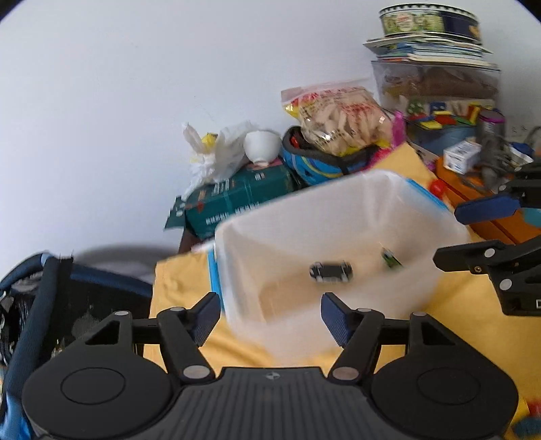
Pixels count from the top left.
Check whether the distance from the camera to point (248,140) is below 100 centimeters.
Yep

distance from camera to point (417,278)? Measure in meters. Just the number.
0.240

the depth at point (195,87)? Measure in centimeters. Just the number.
54.1

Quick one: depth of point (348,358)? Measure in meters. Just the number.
0.067

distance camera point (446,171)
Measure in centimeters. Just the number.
41.3

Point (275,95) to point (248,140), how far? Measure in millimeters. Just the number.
160

